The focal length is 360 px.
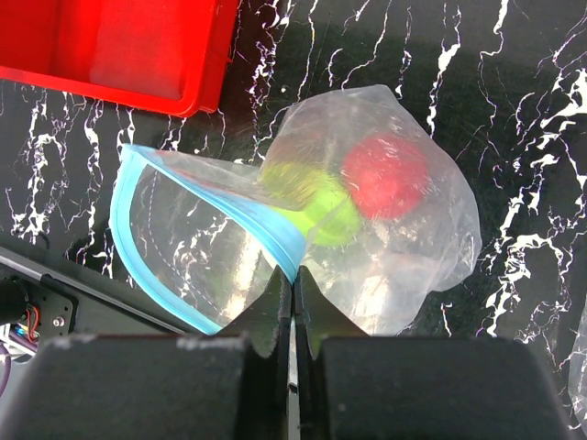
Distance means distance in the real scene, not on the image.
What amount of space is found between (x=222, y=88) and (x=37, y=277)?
0.383 m

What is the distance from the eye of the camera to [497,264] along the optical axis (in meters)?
0.353

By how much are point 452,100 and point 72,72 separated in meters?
0.465

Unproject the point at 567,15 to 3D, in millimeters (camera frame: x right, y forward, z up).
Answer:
(243, 320, 188)

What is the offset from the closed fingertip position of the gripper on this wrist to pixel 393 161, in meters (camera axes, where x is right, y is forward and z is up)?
(0.099, 0.214, 0.082)

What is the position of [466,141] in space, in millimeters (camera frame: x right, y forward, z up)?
(166, 351, 81)

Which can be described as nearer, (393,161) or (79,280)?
(393,161)

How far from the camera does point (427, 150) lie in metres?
0.359

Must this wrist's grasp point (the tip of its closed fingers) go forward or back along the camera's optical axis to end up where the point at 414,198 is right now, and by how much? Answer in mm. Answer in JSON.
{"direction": "forward", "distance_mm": 215}

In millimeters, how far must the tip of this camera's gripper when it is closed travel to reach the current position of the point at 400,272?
250

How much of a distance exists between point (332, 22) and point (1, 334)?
2.103ft

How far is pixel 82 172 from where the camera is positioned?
0.476 meters

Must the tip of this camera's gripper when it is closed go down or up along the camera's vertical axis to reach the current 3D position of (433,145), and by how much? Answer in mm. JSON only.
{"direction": "up", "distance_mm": 98}

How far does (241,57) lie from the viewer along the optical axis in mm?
404

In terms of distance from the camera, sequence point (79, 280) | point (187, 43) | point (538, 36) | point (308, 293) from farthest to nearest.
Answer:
point (79, 280), point (187, 43), point (538, 36), point (308, 293)

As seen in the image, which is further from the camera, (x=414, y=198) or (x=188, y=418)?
(x=414, y=198)

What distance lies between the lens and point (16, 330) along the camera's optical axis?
534mm

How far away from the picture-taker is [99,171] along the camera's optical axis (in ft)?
1.537

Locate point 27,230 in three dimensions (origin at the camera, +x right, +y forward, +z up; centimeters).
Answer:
(-38.7, 51.0, -1.0)

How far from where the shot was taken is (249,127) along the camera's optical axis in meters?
0.409

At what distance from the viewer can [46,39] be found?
454mm

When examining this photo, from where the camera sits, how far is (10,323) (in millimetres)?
495

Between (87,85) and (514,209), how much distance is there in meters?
0.445

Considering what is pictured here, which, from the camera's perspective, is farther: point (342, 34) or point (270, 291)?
point (342, 34)

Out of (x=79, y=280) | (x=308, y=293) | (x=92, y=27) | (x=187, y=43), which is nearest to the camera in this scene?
(x=308, y=293)

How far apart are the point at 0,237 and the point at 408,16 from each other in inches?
24.42

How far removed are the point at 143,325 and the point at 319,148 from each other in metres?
0.326
